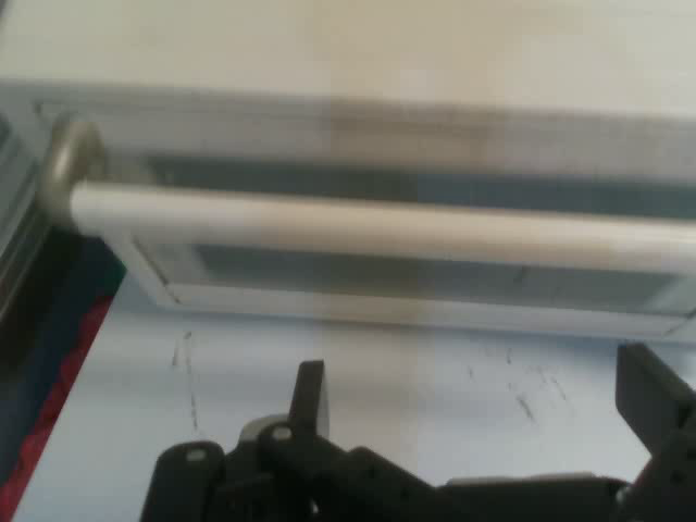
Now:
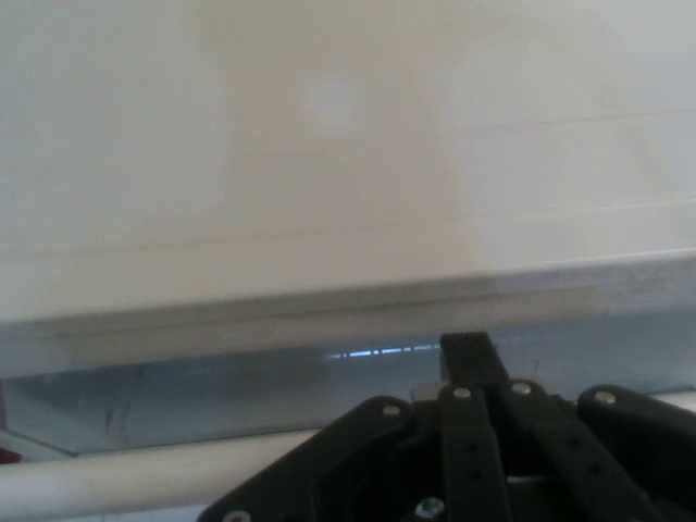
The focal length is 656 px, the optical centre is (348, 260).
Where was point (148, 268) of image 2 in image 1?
[265, 70]
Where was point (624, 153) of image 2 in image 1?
[623, 42]
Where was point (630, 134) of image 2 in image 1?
[630, 29]
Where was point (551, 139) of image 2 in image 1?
[570, 25]
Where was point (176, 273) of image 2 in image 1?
[284, 76]
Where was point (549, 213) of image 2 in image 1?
[557, 74]
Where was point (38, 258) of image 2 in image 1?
[193, 53]
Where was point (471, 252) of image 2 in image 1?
[494, 92]
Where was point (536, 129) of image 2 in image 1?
[560, 17]
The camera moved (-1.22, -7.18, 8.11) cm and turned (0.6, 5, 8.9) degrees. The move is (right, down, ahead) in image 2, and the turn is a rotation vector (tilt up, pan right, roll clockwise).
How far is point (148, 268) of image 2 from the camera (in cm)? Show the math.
Match in image 1: (265, 70)
Lens distortion: small
With the camera's turn undone = (265, 70) rotated by (-0.6, -5, -8.9) degrees = (178, 94)
Disparity in y = 94 - 268 = -174 px
Pixels from centre = 94 - 260 = -166 px
Depth = (focal length * move down - pixels from centre * move ahead) / disparity = (656 * (-7.18) - (-166) * 8.11) / (-174) = (-4710.08 - (-1346.26)) / (-174) = -3363.82 / (-174) = 19.3 cm
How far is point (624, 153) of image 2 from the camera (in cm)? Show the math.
Match in image 1: (623, 42)
Lens distortion: small
With the camera's turn undone = (623, 42) rotated by (-0.6, -5, -8.9) degrees = (523, 22)
Disparity in y = 22 - 153 = -131 px
Pixels from centre = 22 - 260 = -238 px
Depth = (focal length * move down - pixels from centre * move ahead) / disparity = (656 * (-7.18) - (-238) * 8.11) / (-131) = (-4710.08 - (-1930.18)) / (-131) = -2779.9 / (-131) = 21.2 cm
